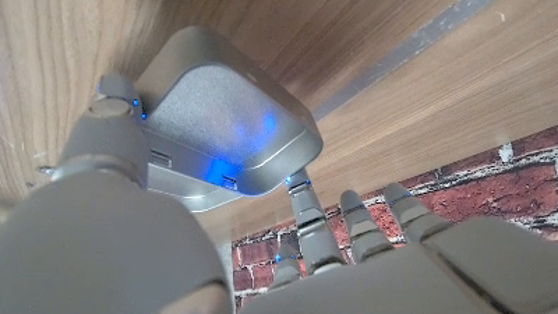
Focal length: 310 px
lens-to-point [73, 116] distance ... 0.257 m
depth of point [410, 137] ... 0.347 m
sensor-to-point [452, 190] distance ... 0.429 m
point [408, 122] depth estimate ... 0.315 m
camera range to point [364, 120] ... 0.304 m
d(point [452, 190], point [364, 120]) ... 0.216 m
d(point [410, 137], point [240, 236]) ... 0.598 m
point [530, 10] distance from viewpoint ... 0.196 m
